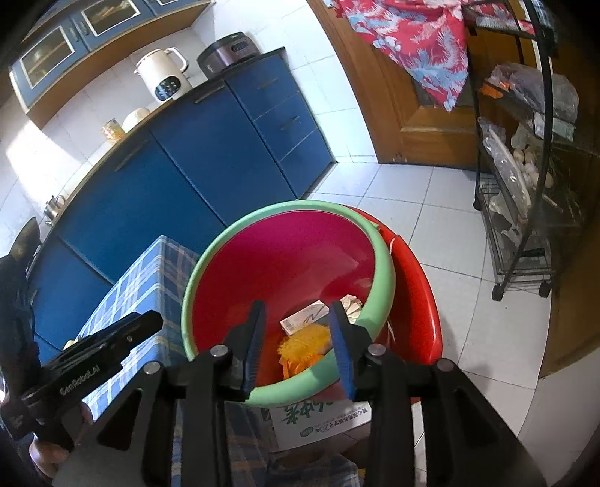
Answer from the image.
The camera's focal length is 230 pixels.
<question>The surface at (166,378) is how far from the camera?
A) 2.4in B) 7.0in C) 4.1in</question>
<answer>A)</answer>
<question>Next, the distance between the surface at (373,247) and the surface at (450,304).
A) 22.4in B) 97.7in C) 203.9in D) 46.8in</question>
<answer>A)</answer>
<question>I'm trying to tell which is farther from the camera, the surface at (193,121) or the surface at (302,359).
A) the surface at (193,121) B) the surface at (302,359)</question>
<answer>A)</answer>
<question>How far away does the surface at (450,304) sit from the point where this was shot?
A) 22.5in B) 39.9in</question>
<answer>A)</answer>
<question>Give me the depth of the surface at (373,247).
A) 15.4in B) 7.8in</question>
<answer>B)</answer>
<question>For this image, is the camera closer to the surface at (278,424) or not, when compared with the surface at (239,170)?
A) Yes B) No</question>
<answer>A)</answer>
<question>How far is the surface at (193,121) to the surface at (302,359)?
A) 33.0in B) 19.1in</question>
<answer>A)</answer>
